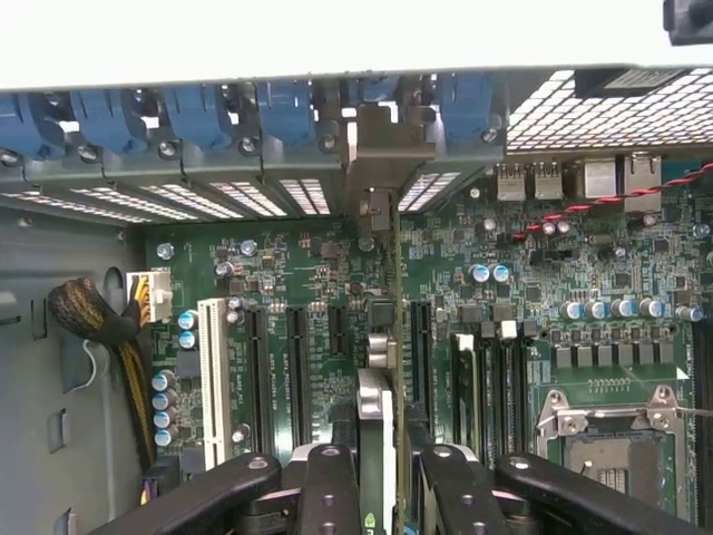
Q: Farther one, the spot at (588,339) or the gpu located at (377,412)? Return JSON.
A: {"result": "spot at (588,339)"}
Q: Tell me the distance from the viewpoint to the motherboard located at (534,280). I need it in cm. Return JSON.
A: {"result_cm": 22}
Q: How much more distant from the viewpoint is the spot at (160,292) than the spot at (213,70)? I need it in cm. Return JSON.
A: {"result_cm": 13}
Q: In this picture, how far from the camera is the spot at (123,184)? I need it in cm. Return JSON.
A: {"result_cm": 12}
